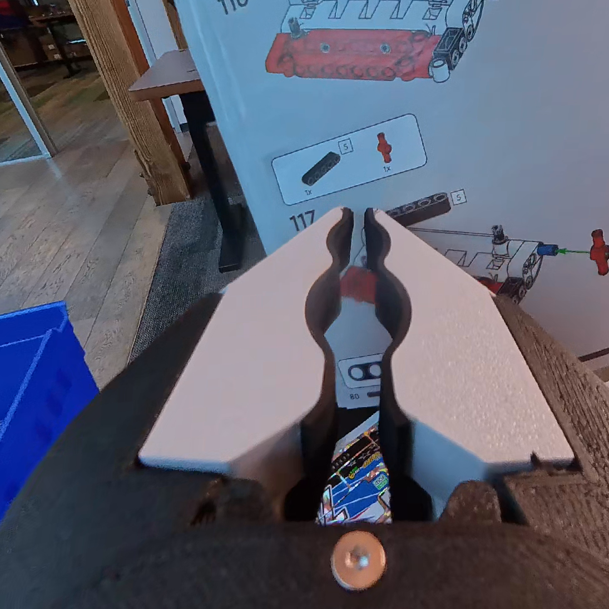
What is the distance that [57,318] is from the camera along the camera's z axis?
0.393 meters

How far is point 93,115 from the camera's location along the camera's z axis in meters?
4.323

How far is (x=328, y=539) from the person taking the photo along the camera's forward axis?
0.056 metres

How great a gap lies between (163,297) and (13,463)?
1.524m

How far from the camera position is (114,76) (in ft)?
6.767

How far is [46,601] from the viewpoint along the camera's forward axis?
5.8 centimetres

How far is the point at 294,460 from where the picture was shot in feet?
0.243

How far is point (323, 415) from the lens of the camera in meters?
0.074

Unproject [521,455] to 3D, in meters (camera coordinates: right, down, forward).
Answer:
(0.032, 0.021, 0.065)

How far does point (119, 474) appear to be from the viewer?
7.0cm

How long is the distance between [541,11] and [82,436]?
0.159m

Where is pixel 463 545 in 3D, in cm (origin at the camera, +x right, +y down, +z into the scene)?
(1.9, 2.7, 5.3)

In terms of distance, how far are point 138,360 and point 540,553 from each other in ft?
0.224

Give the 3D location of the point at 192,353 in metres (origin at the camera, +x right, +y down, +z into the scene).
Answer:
(-0.019, 0.008, 0.086)

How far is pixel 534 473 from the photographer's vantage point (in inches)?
2.47
